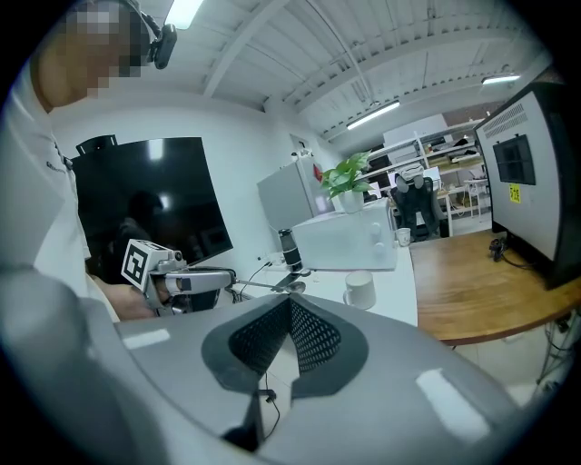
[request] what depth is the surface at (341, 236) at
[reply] 554 millimetres
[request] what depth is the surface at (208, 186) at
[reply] 671 millimetres
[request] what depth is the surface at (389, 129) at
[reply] 2731 millimetres
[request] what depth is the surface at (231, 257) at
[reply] 1092 millimetres
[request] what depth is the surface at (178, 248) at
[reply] 521 millimetres
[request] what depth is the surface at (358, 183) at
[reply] 465 millimetres
